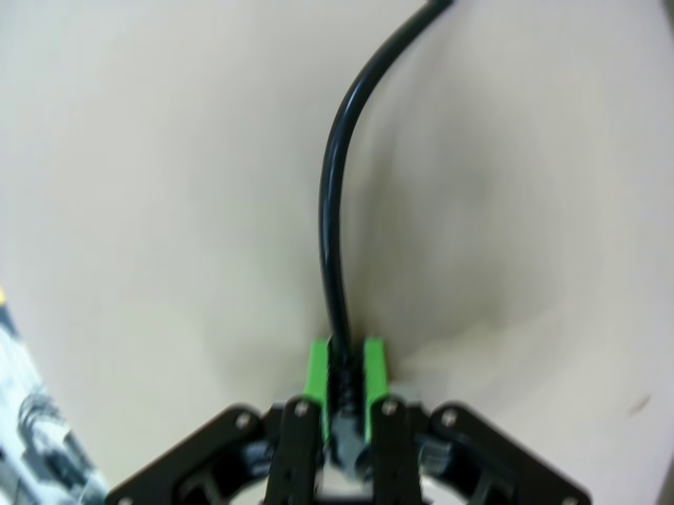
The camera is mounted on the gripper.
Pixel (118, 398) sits 7.1 inches from the camera.
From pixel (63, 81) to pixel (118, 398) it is 6.8 inches.
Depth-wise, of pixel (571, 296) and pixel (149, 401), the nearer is pixel (571, 296).
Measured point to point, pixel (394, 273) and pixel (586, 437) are 5.9 inches apart.
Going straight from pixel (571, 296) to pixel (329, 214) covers 4.3 inches.
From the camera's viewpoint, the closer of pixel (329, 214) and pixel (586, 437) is pixel (329, 214).
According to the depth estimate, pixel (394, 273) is 5.8 inches from the camera.
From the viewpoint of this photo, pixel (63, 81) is 5.4 inches away.
